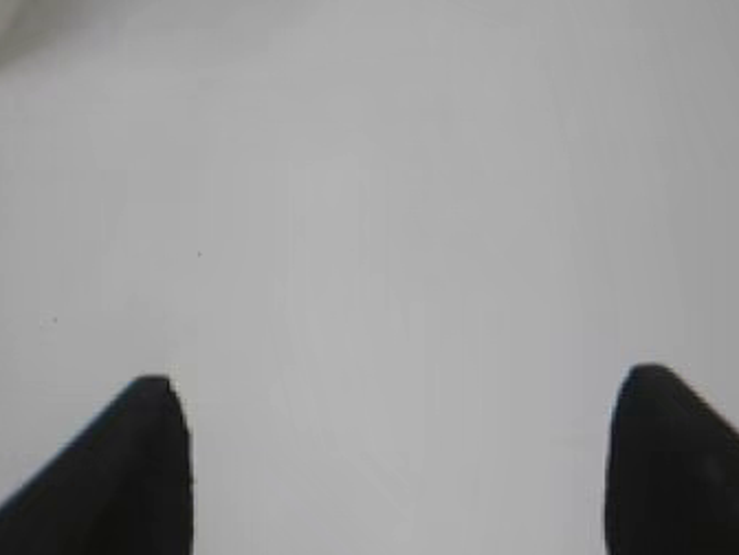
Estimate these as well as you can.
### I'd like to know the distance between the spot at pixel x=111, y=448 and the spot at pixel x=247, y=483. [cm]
22.0 centimetres.

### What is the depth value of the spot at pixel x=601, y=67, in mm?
395 millimetres.

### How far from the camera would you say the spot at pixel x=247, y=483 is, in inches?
12.5 inches.

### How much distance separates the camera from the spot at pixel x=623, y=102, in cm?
38.5 centimetres.

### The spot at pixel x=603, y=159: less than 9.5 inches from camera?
No.

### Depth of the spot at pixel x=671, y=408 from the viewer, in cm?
10.5 centimetres.

